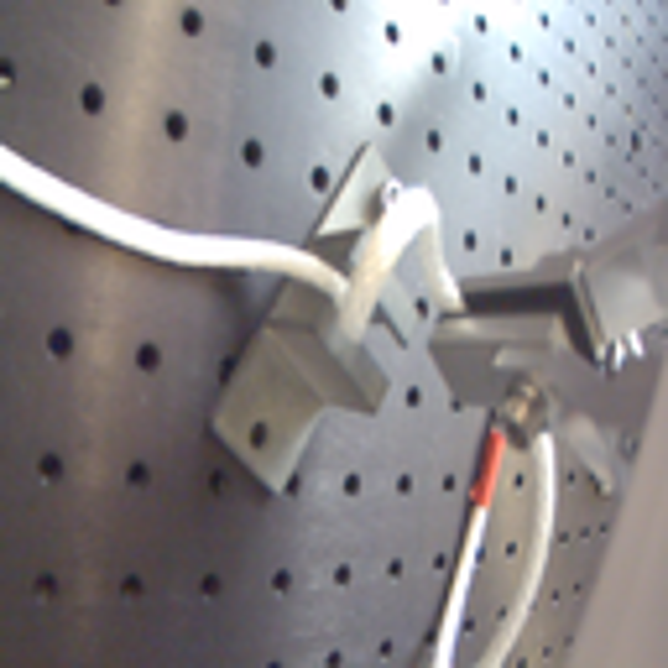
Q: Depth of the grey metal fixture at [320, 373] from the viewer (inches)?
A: 6.2 in
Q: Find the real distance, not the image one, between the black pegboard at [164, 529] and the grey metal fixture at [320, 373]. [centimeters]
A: 5.6 cm
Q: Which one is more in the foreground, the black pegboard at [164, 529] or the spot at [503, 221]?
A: The black pegboard at [164, 529]
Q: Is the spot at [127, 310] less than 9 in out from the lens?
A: Yep
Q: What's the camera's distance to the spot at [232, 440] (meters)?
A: 0.154 m
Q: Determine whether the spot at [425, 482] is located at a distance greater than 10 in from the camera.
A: Nope
